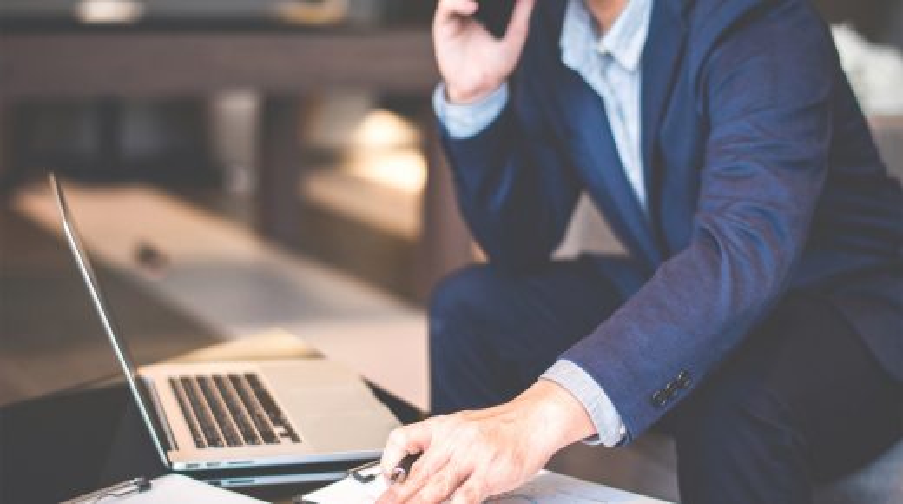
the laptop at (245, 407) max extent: 1.2 feet
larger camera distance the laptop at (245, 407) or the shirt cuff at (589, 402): the laptop
